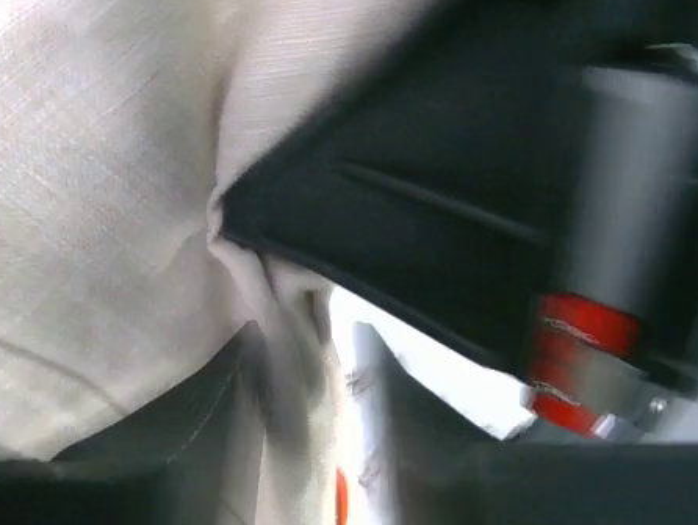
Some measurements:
> Point (645, 220) and point (141, 119): how much farther off is the second one?
A: 10.6 in
B: 4.1 in
C: 2.5 in
D: 6.6 in
C
> For this image, is the camera closer to point (669, 184) or not, when compared with point (172, 14)?
A: No
B: Yes
B
> So how far is point (637, 328) from point (669, 184)?
0.7 in
> Depth reading at point (287, 176)?
A: 8.0 in
B: 19.8 in
C: 5.1 in
D: 12.6 in
C
> Check whether the distance from the camera to point (115, 195) exceeds 10 in.
A: No
B: Yes
A
